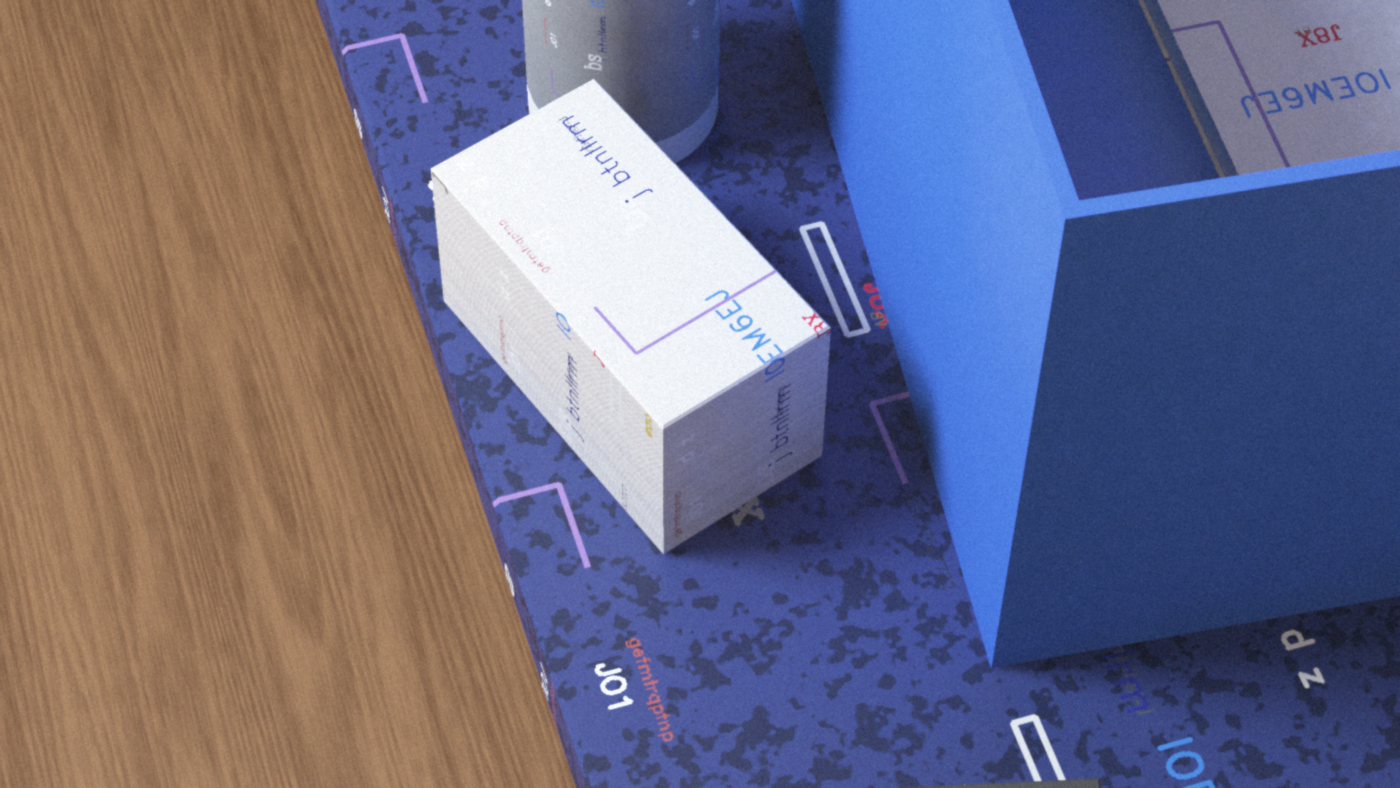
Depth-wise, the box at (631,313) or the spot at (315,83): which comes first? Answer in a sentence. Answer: The box at (631,313) is nearer.
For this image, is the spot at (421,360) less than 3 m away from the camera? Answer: yes
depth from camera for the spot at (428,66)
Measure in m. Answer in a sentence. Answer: That's 1.092 m.
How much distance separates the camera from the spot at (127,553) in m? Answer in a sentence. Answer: It's 2.074 m away.
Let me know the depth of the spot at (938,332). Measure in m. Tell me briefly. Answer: About 0.950 m.
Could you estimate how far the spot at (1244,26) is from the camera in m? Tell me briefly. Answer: Depth: 1.080 m.
